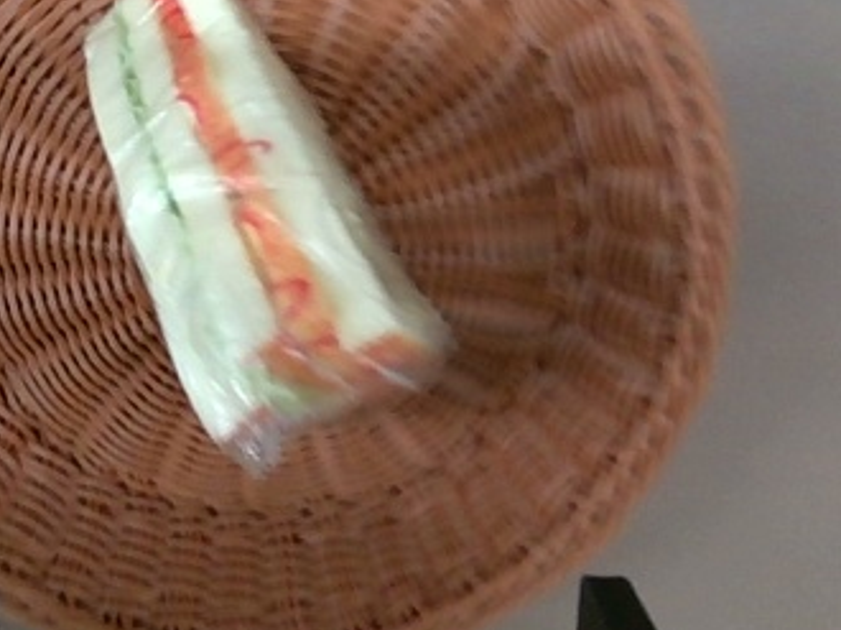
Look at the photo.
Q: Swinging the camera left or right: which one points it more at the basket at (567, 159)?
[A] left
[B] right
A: B
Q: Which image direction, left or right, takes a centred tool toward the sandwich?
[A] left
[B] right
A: A
